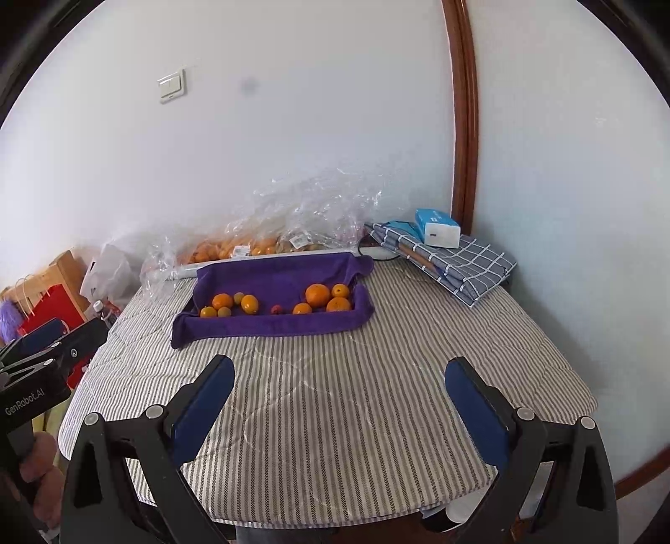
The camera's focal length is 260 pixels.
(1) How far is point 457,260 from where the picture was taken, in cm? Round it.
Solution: 53 centimetres
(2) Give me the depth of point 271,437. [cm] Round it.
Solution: 26 centimetres
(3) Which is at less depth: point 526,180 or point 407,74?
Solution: point 526,180
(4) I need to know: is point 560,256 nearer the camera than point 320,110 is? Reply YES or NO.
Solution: YES
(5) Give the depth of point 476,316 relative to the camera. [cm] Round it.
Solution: 42 centimetres
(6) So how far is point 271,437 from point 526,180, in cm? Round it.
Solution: 67 centimetres
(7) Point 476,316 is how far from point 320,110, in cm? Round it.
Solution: 60 centimetres
